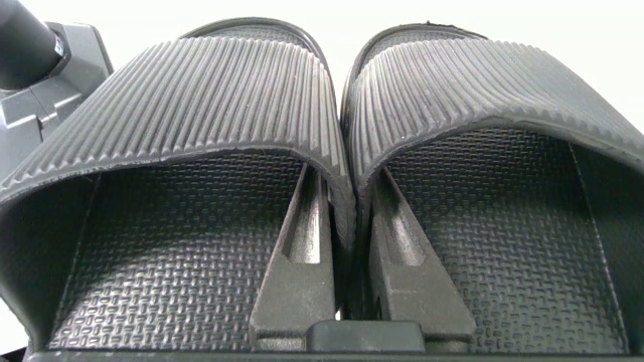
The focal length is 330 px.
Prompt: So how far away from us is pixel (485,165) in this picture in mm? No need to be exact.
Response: approx. 121 mm

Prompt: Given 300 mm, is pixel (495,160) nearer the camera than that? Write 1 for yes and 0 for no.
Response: 1

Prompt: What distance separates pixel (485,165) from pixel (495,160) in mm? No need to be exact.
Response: approx. 5 mm

